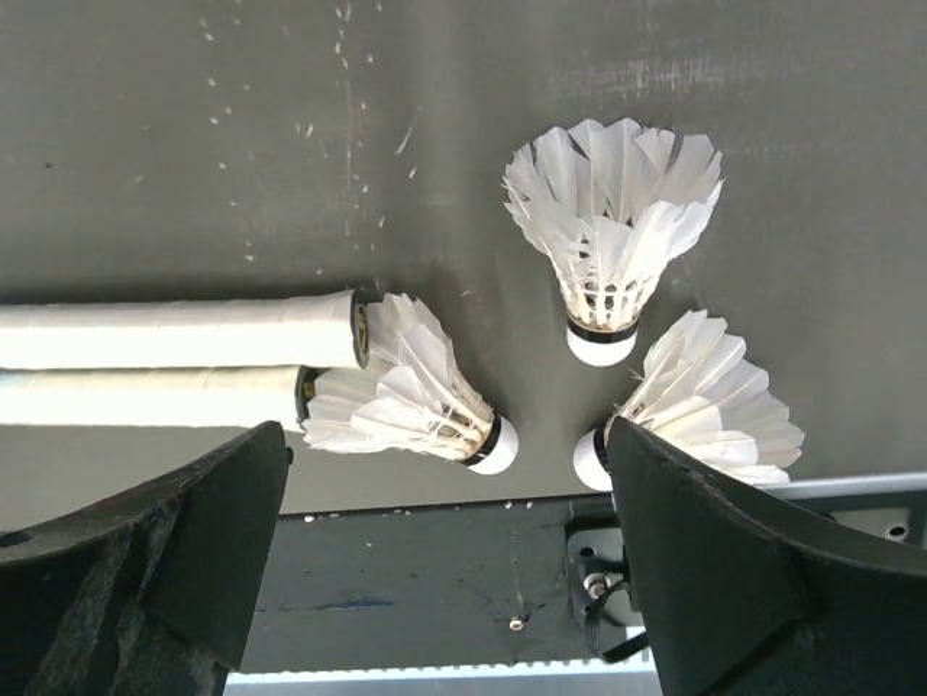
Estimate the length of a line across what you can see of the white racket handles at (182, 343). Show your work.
Real size ≈ 2.7 cm
Endpoints: (182, 300), (183, 367)
Size in the image = √((183 − 182)² + (367 − 300)²) = 67 px
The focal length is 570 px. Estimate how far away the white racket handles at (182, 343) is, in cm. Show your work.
Depth = focal length × real size / size in the image = 570 × 2.7 / 67 = 23.0 cm
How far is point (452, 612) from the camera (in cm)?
30.7
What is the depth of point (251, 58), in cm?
19.5
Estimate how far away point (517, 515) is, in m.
0.279
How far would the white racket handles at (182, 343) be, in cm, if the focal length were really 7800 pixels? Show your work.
Depth = focal length × real size / size in the image = 7800 × 2.7 / 67 = 314.3 cm
